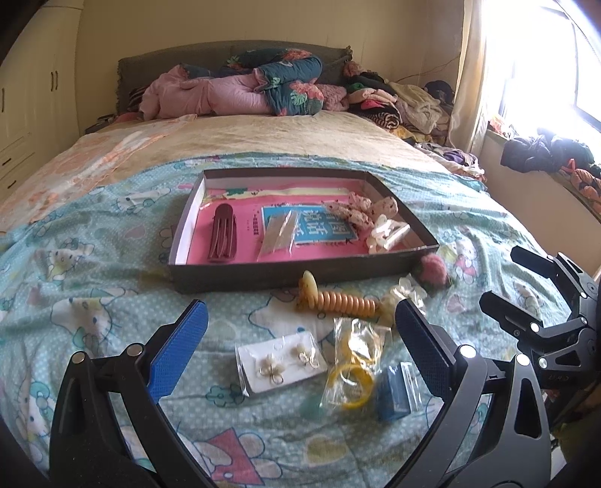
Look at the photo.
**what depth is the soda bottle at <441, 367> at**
This photo doesn't show any soda bottle.

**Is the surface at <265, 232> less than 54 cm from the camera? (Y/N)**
Y

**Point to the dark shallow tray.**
<285, 273>

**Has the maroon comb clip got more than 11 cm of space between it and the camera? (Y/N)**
Y

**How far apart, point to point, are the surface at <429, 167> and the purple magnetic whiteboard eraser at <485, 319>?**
This image doesn't seem to have a purple magnetic whiteboard eraser in it.

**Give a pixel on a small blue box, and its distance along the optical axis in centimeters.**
<394, 392>, 12.7 cm

